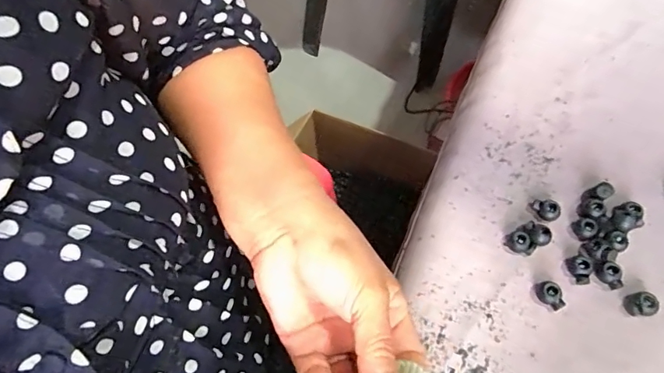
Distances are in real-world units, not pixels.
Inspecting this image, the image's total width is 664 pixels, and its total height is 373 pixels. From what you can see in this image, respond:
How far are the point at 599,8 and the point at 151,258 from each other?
47.6 cm

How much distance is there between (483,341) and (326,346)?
0.11 m

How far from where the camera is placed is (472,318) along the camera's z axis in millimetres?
309

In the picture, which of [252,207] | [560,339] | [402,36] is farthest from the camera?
[402,36]

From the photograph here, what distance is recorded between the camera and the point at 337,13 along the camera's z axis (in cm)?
137.2

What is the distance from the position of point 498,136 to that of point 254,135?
21.5cm

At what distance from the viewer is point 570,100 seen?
40.1 cm

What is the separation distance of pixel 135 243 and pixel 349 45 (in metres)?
1.27

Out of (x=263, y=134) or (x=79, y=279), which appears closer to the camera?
(x=79, y=279)

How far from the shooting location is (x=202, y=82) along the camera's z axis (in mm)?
304

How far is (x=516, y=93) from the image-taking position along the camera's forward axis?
40.1 cm

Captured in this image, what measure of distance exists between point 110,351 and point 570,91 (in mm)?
404

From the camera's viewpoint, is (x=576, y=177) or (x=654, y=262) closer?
(x=654, y=262)

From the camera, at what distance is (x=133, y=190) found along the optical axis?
0.22 meters

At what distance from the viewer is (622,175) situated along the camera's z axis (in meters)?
0.36

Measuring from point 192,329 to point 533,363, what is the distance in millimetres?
219

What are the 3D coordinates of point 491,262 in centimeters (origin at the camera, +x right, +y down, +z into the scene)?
(11.6, 5.5, 32.9)

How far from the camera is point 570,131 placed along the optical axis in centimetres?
38.6

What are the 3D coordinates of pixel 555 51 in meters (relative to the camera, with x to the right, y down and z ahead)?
(0.208, -0.125, 0.422)

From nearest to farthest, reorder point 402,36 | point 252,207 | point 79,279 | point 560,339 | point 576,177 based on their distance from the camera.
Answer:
point 79,279, point 252,207, point 560,339, point 576,177, point 402,36

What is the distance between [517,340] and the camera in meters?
0.30

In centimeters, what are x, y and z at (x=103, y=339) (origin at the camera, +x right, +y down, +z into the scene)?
(-10.2, 6.8, 20.3)

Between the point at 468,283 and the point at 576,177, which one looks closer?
the point at 468,283
